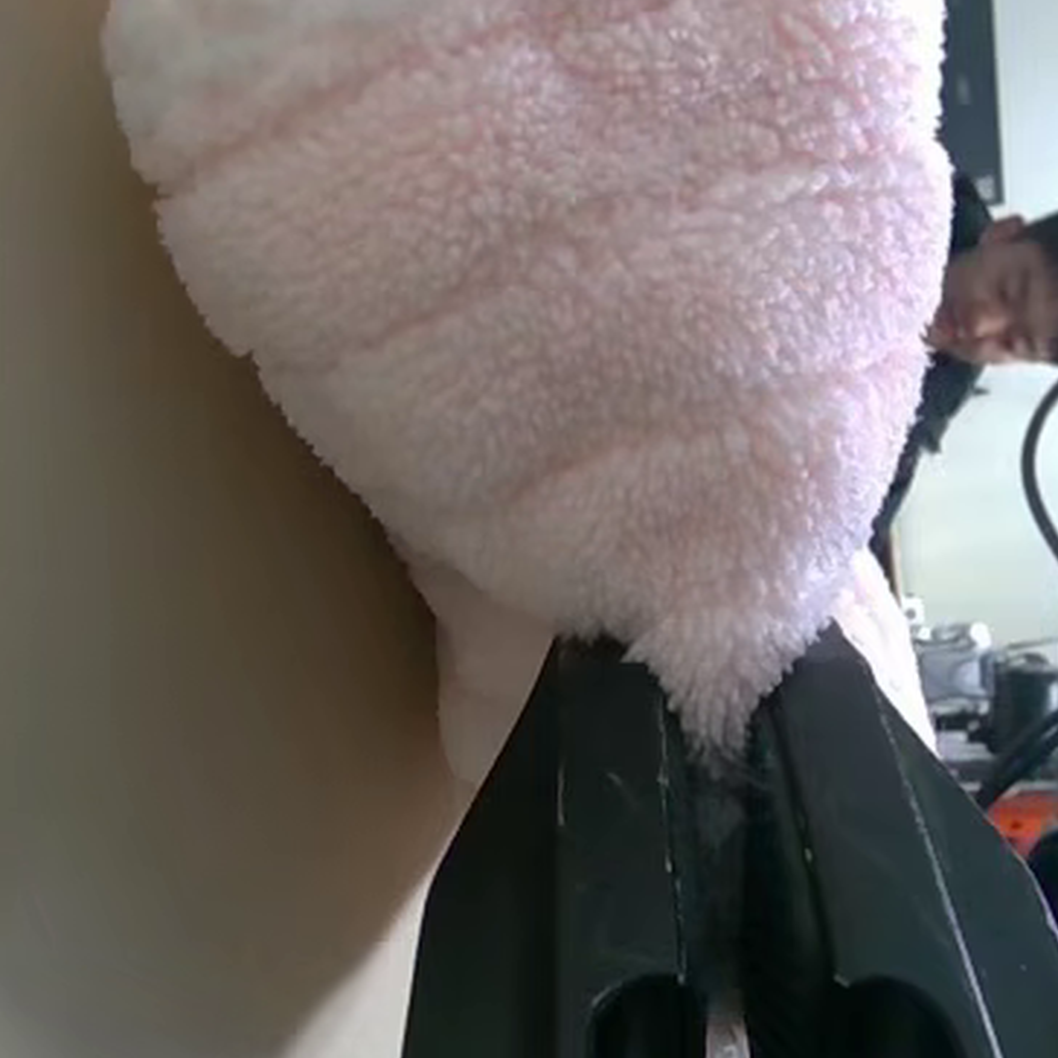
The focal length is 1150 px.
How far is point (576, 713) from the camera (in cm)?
6.8
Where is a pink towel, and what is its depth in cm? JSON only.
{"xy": [533, 129], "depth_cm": 6.4}
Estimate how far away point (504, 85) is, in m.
0.063
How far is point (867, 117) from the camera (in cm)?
6.6
